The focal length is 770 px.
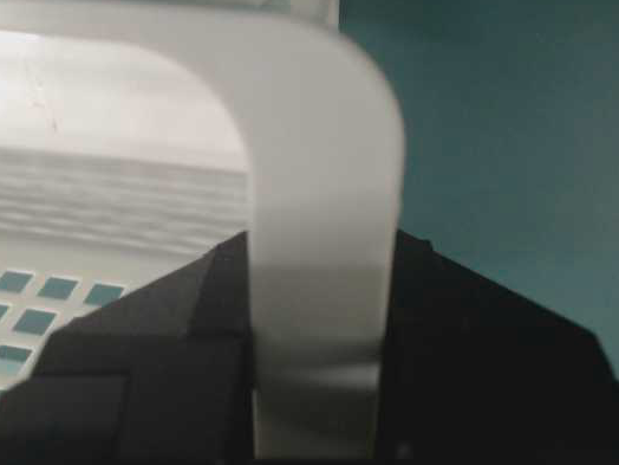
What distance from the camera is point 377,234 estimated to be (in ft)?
0.307

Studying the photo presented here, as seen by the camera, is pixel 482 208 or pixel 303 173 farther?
pixel 482 208

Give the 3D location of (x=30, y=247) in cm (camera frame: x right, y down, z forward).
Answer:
(-9.3, 0.5, 25.3)

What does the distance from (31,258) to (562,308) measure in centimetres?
16.8

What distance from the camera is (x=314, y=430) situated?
0.363 ft

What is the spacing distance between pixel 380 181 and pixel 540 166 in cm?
13.1

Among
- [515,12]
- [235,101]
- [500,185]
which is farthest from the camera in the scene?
[500,185]

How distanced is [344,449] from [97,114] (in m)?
0.149

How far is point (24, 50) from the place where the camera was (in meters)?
0.220

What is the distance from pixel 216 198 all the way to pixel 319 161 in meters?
0.148

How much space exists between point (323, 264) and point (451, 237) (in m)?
0.135

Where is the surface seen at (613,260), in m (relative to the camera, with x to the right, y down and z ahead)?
(0.086, 0.008, 0.220)

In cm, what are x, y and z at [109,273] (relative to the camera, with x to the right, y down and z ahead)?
(-6.4, 1.3, 24.4)

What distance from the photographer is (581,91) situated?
0.641 feet

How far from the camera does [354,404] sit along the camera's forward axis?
107 mm

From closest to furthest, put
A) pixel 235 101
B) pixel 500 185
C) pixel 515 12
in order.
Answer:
1. pixel 235 101
2. pixel 515 12
3. pixel 500 185

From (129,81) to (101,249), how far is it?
0.201 ft

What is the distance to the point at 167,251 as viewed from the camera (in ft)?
0.816

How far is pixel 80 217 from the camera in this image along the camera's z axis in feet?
0.814

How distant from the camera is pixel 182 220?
0.791 feet

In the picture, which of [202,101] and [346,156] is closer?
[346,156]

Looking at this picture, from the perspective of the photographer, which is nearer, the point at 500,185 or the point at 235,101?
the point at 235,101

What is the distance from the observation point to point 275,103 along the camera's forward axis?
0.086m
